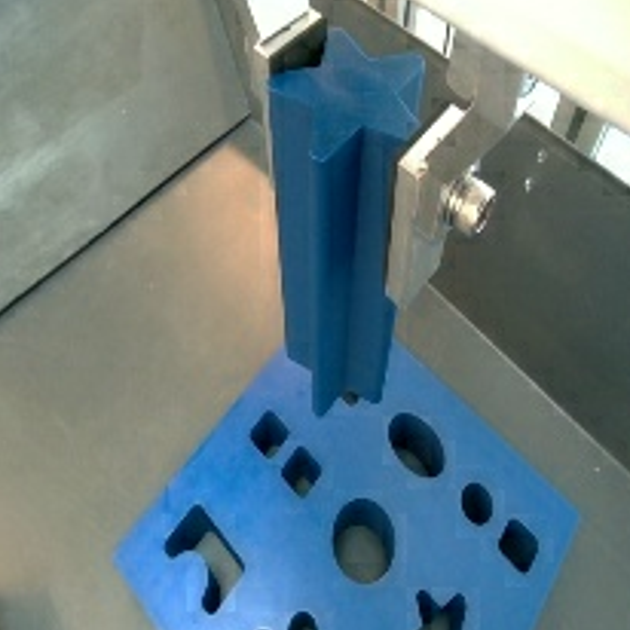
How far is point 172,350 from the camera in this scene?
45.0cm

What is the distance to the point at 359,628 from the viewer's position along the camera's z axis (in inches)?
11.86

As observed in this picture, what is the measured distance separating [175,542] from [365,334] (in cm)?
24.4

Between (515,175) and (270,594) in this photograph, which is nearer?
(270,594)

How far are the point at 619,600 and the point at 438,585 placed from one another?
0.157 meters

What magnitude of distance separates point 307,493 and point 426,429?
10.0cm

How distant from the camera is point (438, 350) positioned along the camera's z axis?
446 mm

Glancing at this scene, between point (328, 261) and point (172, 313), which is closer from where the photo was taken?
point (328, 261)

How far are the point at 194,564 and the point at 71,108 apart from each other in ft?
1.158

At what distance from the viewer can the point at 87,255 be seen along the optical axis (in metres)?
0.499

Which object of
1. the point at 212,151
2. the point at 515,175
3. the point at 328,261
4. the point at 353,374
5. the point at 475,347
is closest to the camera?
the point at 328,261

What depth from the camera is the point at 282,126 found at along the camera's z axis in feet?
0.412

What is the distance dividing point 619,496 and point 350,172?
1.268 feet

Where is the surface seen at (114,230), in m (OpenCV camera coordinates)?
(-0.214, -0.068, 0.513)

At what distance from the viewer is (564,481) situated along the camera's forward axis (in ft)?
1.283

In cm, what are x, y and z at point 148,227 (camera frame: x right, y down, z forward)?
(-17.8, -7.0, 51.5)

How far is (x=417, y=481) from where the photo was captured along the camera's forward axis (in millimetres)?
342

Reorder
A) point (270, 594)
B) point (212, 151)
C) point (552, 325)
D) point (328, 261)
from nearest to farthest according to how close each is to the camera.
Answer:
point (328, 261) < point (270, 594) < point (552, 325) < point (212, 151)

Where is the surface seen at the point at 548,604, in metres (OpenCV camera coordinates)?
(0.176, 0.164, 0.352)

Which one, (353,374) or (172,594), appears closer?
(353,374)

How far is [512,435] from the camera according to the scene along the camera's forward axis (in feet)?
1.341

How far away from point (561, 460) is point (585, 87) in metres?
0.382

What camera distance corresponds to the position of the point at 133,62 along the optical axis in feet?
1.624
